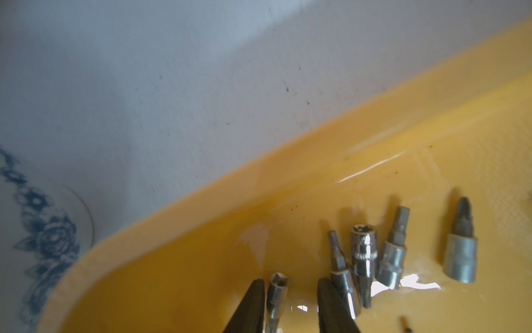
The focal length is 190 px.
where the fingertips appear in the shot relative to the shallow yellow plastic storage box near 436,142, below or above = below
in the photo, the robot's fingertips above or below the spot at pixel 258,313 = above
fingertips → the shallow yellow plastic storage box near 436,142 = 4 in
